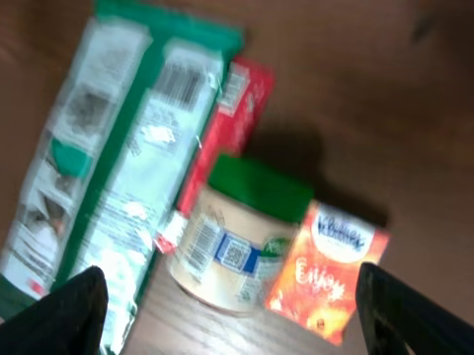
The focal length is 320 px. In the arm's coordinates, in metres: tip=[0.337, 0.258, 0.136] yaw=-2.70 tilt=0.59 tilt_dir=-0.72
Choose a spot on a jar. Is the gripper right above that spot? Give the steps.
Jar: at (225, 262)
Spot straight below the gripper: (266, 256)
Error right in the image ≈ -0.021 m
Error up in the image ≈ -0.003 m
Image right, in the arm's axes = (cos(yaw), sin(yaw)) = (cos(-2.70), sin(-2.70)) = (-0.904, -0.427)
Image up, in the arm's axes = (-sin(yaw), cos(yaw)) = (0.427, -0.904)
Move = error right * image right + error up * image up = -0.021 * (-0.904, -0.427) + (-0.003) * (0.427, -0.904) = (0.018, 0.012) m
Goal = tip + move = (0.337, 0.258) + (0.018, 0.012) = (0.355, 0.270) m
Distance to move = sqrt(0.018^2 + 0.012^2) = 0.022 m
Lined up (within 0.02 m)? 0.022 >= 0.02, so no
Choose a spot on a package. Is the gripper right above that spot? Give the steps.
Package: at (340, 242)
Spot straight below the gripper: (266, 256)
Error right in the image ≈ 0.041 m
Error up in the image ≈ 0.006 m
Image right, in the arm's axes = (cos(yaw), sin(yaw)) = (cos(-2.70), sin(-2.70)) = (-0.904, -0.427)
Image up, in the arm's axes = (-sin(yaw), cos(yaw)) = (0.427, -0.904)
Move = error right * image right + error up * image up = 0.041 * (-0.904, -0.427) + 0.006 * (0.427, -0.904) = (-0.035, -0.023) m
Goal = tip + move = (0.337, 0.258) + (-0.035, -0.023) = (0.302, 0.235) m
Distance to move = sqrt((-0.035)^2 + (-0.023)^2) = 0.042 m
Lined up (within 0.02 m)? 0.042 >= 0.02, so no
